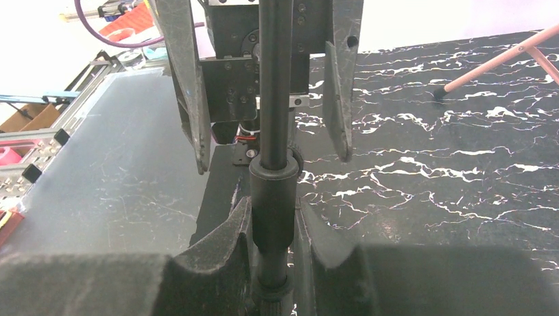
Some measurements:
range to pixel [312, 254]:
7.8cm
pixel [465, 62] range from camera:
61.8cm
pixel [446, 66] depth from viewpoint:
61.7cm
farther from camera (pixel [18, 65] vs pixel [256, 264]):
pixel [18, 65]
